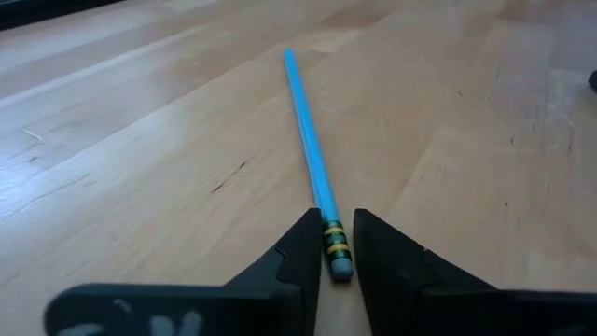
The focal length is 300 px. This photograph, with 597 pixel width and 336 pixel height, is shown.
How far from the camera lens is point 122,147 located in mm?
137

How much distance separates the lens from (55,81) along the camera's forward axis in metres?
0.18

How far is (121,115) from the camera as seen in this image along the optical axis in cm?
15.6

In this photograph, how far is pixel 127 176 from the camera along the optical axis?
0.12 meters

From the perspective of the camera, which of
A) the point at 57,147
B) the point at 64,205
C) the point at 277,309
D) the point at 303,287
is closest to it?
the point at 277,309

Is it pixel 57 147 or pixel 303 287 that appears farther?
pixel 57 147

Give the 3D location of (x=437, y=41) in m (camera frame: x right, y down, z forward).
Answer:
(0.100, -0.094, 0.218)

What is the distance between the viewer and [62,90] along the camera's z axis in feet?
0.58

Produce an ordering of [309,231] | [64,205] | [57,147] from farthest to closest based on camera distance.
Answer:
[57,147]
[64,205]
[309,231]

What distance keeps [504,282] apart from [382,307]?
0.134 ft

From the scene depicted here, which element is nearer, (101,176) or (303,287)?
(303,287)

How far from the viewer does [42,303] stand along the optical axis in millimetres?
88

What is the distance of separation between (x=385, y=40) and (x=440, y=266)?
0.659ft

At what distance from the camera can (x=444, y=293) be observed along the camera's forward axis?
4.7 cm

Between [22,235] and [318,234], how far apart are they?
104 millimetres

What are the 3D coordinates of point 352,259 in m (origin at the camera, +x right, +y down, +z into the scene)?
(0.017, 0.029, 0.099)

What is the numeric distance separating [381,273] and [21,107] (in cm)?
20.4

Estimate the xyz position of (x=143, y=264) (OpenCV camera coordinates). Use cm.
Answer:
(-5.0, 3.0, 9.5)

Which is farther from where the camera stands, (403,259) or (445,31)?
(445,31)

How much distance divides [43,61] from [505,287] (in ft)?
0.94

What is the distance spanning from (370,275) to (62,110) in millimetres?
178

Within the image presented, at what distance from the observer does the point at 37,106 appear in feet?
0.54

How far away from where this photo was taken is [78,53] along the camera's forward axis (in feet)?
0.70
